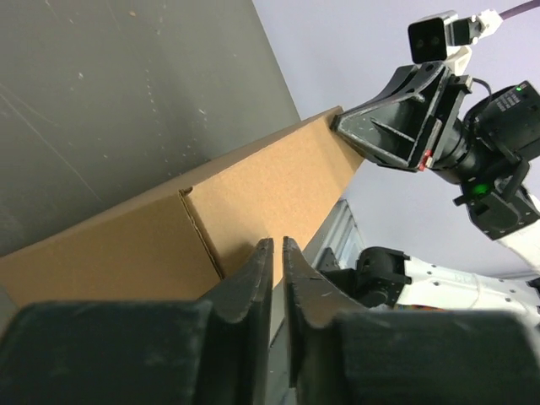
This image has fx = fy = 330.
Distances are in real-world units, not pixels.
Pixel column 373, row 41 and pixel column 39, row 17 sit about 583 mm from each other.
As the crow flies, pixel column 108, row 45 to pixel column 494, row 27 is 379 mm.
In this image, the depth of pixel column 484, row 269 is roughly 790 mm.
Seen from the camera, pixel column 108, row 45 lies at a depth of 335 mm.
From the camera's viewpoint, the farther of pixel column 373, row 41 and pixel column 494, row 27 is pixel column 373, row 41.
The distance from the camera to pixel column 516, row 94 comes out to 317 mm.
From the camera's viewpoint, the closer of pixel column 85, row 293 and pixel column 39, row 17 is pixel column 85, row 293.
